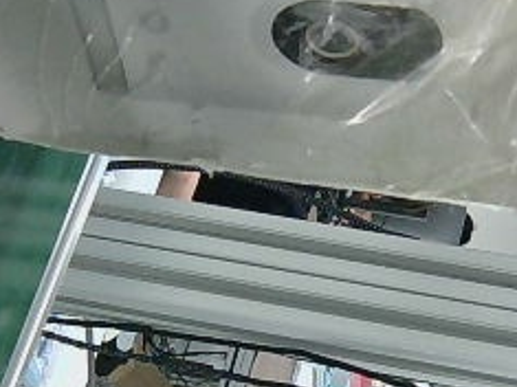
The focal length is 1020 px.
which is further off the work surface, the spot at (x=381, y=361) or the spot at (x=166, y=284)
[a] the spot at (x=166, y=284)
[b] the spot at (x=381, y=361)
b
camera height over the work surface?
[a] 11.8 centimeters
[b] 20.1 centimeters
a
